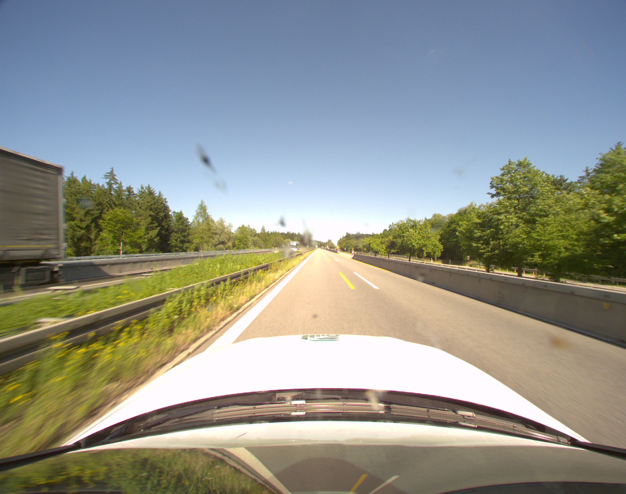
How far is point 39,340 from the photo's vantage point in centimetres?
215

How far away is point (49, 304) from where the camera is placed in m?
2.93

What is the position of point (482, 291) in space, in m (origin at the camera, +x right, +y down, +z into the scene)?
(4.67, 1.29, 6.63)

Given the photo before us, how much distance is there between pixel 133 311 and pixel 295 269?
45.6ft

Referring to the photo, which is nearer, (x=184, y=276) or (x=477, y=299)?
(x=184, y=276)

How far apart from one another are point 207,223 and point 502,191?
40.5m

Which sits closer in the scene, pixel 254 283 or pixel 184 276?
pixel 184 276

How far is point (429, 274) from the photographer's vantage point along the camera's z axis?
9.87 metres

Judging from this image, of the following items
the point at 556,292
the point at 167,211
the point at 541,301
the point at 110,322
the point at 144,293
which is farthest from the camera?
the point at 167,211

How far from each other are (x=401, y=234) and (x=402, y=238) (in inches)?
51.8

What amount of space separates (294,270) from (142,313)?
1241 cm

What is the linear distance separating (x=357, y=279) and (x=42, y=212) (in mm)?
11347

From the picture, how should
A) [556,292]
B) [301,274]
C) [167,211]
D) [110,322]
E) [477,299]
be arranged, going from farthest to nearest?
[167,211] > [301,274] > [477,299] > [556,292] > [110,322]

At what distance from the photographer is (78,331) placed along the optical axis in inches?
96.2

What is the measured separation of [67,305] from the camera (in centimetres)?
267

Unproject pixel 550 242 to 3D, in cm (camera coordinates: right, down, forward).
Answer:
(1186, -18, 1191)

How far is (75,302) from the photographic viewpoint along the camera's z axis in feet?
10.2

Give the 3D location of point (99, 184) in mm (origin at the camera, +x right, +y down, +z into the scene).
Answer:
(-8097, -2259, 8706)

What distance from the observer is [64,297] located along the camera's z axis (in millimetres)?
3333

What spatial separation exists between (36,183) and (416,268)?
45.4ft

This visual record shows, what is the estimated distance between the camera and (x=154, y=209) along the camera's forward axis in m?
60.9

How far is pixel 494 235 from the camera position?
15.0 meters
